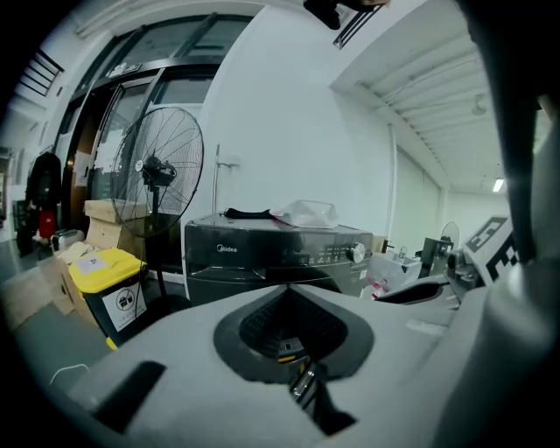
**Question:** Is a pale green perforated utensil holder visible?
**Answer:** No

**Question:** what is distance of the washer located at (272, 254) to the camera
A rough figure will do.
**Answer:** 31cm

